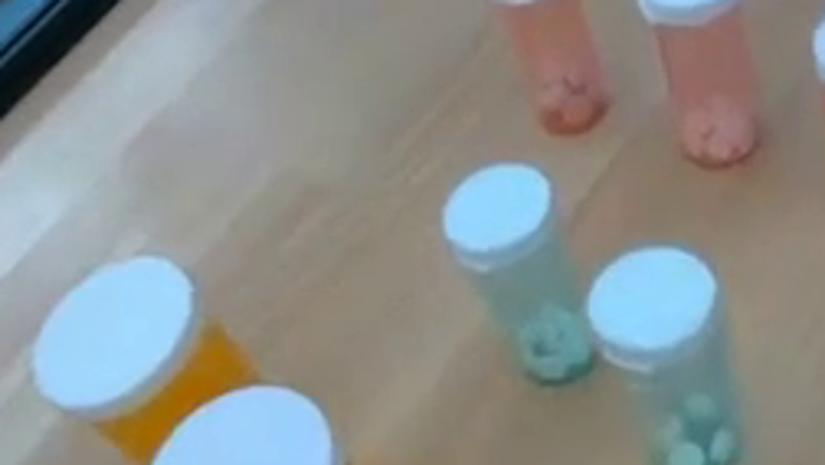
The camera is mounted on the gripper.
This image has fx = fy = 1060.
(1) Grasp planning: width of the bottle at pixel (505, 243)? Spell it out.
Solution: Two centimetres
